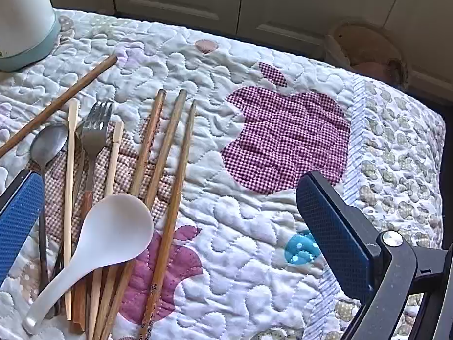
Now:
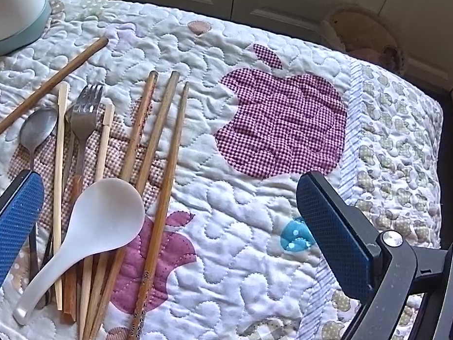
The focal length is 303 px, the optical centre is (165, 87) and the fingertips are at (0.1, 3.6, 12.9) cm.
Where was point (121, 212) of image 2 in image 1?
[130, 225]
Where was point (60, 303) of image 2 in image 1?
[70, 313]
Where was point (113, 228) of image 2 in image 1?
[122, 241]
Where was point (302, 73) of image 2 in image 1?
[306, 90]
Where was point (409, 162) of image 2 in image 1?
[411, 176]
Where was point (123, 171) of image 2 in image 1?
[132, 187]
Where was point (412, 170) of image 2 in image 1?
[414, 184]
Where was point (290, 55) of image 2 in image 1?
[294, 73]
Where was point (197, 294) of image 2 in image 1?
[204, 305]
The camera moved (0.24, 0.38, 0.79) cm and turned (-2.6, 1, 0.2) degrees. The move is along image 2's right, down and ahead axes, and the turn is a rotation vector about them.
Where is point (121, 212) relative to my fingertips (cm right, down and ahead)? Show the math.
Same point in image 1: (130, 225)
Lens distortion: too large to triangulate
Depth by eye ≈ 19.6 cm
Right of the camera ≈ -3.0 cm
Down from the camera ≈ 8.6 cm
From the fingertips = (right, down, depth) − fingertips = (-3.0, 8.6, 19.6) − (0.1, 3.6, 12.9) = (-3.1, 5.0, 6.7) cm
Between the fingers? no
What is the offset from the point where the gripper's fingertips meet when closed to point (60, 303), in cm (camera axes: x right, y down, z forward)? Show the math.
Same point in image 1: (70, 313)
Lens distortion: too large to triangulate
Depth by eye ≈ 16.1 cm
Right of the camera ≈ -7.2 cm
Down from the camera ≈ 14.9 cm
From the fingertips = (right, down, depth) − fingertips = (-7.2, 14.9, 16.1) − (0.1, 3.6, 12.9) = (-7.3, 11.3, 3.2) cm
Between the fingers? no
